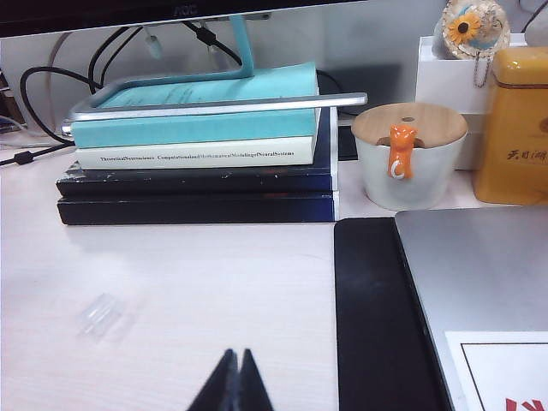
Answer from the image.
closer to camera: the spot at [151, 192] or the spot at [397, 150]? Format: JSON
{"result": "spot at [397, 150]"}

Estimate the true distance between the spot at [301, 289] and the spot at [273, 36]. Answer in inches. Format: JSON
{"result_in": 15.7}

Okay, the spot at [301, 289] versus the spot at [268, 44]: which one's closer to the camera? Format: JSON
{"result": "spot at [301, 289]"}

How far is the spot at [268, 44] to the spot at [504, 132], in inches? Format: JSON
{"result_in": 13.9}

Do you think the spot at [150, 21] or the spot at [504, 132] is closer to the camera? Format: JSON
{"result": "spot at [504, 132]"}

